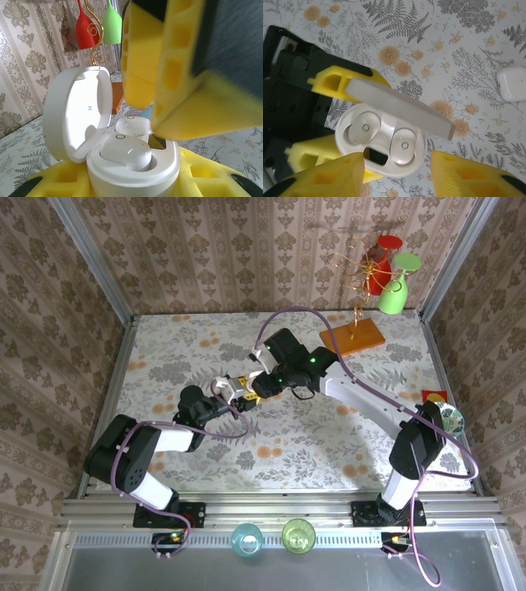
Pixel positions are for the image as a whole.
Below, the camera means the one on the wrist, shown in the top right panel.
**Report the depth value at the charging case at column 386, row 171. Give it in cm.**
10.0 cm.

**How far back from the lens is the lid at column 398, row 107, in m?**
0.065 m.

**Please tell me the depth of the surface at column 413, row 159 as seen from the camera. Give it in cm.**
10.1 cm.

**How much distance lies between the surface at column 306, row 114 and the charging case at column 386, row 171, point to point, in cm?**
8.3 cm.

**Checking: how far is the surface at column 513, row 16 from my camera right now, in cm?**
29.9 cm.

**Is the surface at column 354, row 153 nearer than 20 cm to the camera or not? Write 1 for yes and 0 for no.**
1

